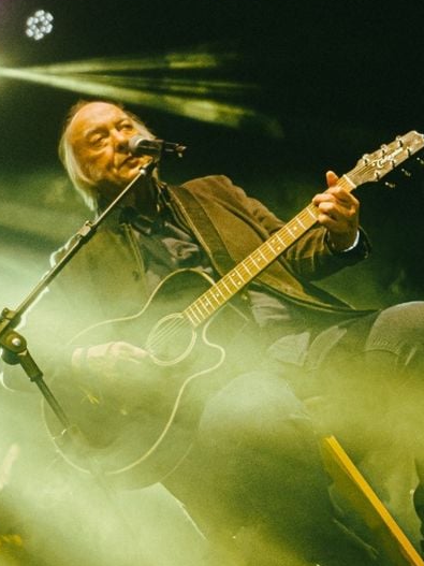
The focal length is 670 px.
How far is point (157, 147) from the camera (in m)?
2.357
